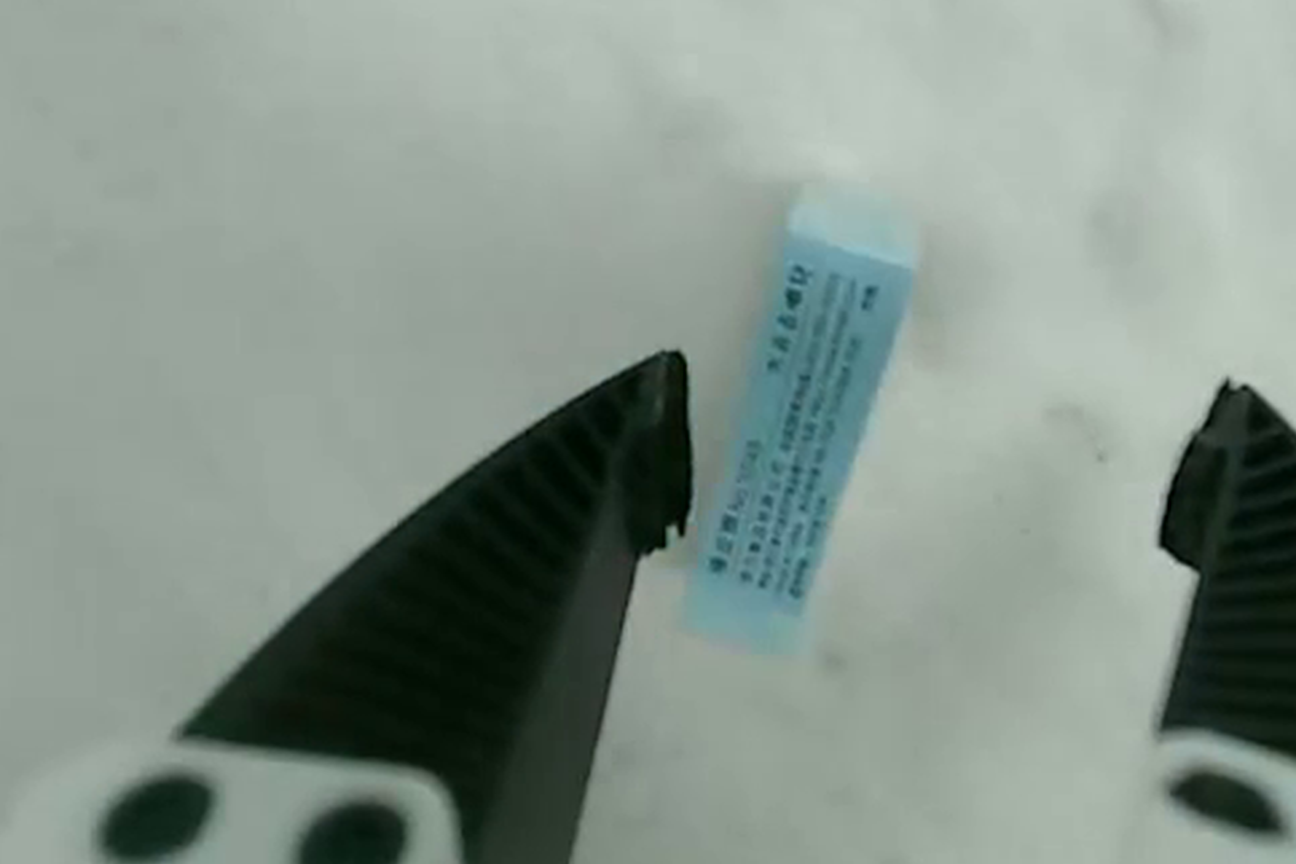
<question>longest dimension the light blue eraser @ (x=843, y=280)
(Unit: cm) Return JSON.</question>
<answer>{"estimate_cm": 6.3}</answer>
<question>Do you know how wide the light blue eraser @ (x=843, y=280) is? (Unit: cm) Return JSON.</question>
<answer>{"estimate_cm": 1.5}</answer>
